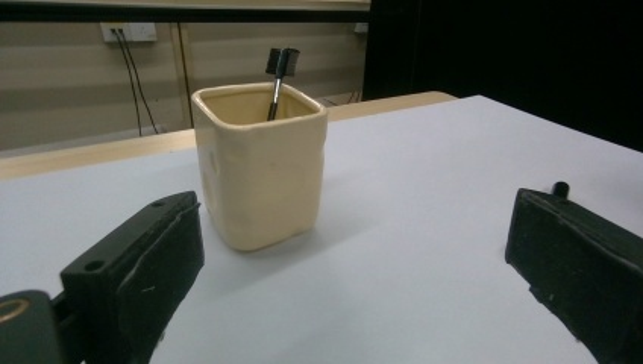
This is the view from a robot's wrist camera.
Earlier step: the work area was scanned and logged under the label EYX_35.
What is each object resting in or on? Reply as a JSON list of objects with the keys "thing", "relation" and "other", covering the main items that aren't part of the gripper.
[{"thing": "thin brush-like item with a dark tip", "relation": "in", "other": "cream cup"}, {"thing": "cream cup", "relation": "on", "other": "white tabletop"}]
Of the two, the cream cup located at [260, 166] and the white worktop located at [425, 220], which is closest to the camera?
The cream cup
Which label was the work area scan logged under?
It was logged under EYX_35.
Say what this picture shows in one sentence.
A cream, square-sided cup with a thin dark-tipped item in it stands on a white tabletop, seen between the two black fingers of an open gripper.
In this picture, how far from the camera is pixel [15, 129]?
Approximately 1.108 metres
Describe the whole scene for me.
Two black gripper fingers reach in from the left and right over a white surface with a pale wooden edge. Beyond them stands a cream cup holding a thin item with a dark, brush-like top, and the end of another dark object shows behind the right finger. In the background there is a beige wall with a white socket and hanging black cables, and a large black area at the upper right.
Pixel [188, 163] vs the thin dark-tipped brush located at [276, 78], which is nearer the lens?
The thin dark-tipped brush located at [276, 78]
